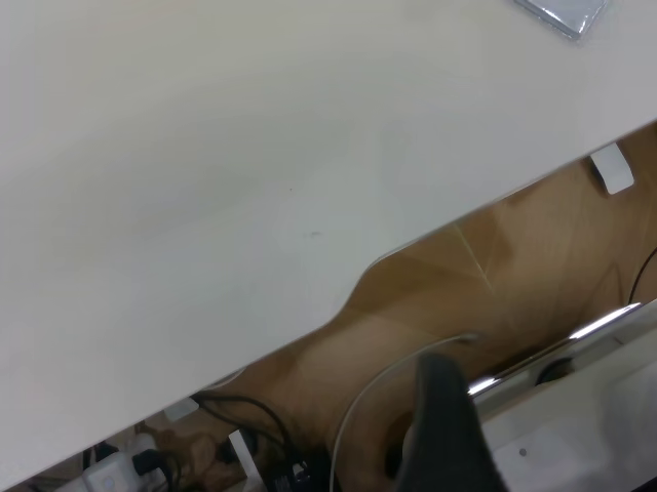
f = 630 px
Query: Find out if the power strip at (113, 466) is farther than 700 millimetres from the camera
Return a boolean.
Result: True
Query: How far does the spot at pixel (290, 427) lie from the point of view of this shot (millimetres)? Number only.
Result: 1186
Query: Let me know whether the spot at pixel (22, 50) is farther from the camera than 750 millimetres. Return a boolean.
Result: False
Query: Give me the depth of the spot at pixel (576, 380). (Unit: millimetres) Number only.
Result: 703
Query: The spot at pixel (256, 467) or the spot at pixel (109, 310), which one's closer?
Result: spot at pixel (109, 310)
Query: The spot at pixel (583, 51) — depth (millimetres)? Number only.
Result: 468
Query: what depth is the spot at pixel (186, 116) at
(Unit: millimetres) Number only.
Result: 450
